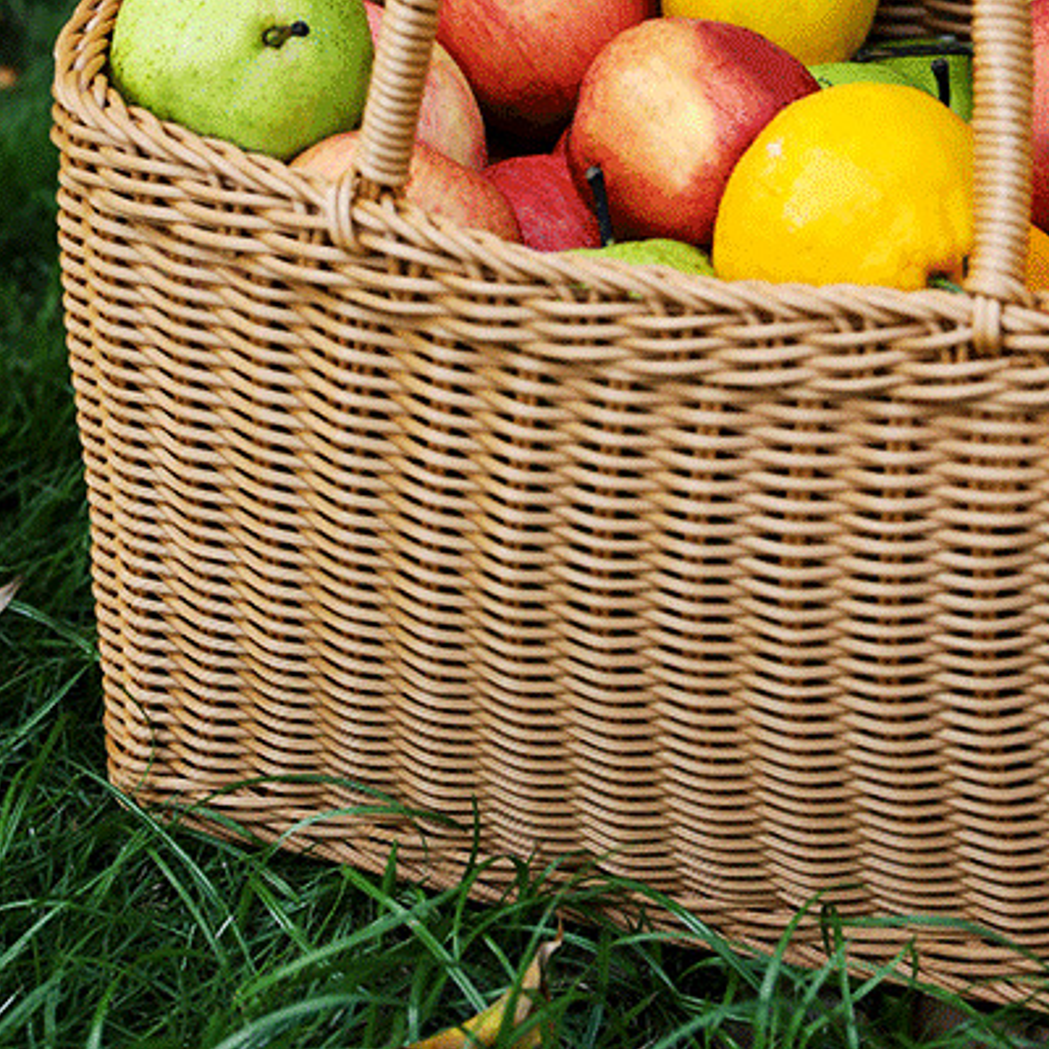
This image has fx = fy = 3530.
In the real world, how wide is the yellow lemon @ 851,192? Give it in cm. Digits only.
7.0
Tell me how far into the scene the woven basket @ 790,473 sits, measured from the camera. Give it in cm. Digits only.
89.8
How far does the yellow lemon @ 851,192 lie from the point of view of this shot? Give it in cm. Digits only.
92.1
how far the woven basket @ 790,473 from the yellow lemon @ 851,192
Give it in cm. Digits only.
7.7
